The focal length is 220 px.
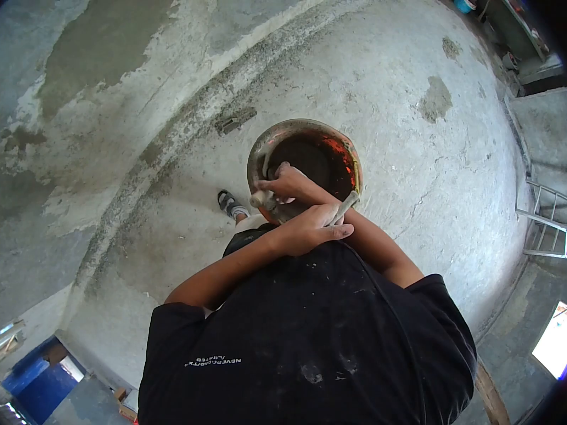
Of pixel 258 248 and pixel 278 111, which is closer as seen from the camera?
pixel 258 248

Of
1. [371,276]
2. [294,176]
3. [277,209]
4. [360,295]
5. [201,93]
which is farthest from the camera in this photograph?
[201,93]

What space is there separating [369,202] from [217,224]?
1051 mm

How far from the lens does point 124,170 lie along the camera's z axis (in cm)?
117.2

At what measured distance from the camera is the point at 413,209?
4.693 feet

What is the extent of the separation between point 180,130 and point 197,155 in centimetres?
20.9

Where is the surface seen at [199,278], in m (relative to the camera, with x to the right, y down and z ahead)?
(-0.146, 0.116, 0.351)

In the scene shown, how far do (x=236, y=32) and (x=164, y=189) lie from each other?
115.4 centimetres

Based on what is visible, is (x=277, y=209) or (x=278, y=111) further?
(x=278, y=111)

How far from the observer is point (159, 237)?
4.646 feet

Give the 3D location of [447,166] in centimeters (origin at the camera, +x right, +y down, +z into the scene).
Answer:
(133.9, -37.4, 137.5)

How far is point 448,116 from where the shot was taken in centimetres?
129.2

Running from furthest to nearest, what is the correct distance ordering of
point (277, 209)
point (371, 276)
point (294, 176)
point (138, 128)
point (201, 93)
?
point (201, 93) → point (138, 128) → point (277, 209) → point (294, 176) → point (371, 276)

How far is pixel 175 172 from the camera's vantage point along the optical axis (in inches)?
53.83

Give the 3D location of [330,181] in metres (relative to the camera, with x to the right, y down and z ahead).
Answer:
(0.144, -0.095, 0.657)

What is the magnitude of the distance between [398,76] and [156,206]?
6.814ft

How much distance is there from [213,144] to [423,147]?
153.3cm

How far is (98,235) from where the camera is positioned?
1.306 m

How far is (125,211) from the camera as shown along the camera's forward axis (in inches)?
53.00

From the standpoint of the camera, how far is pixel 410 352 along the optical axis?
167 mm

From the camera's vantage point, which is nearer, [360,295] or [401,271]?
[360,295]

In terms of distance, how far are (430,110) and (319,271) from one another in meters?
1.698

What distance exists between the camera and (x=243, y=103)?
1.310m
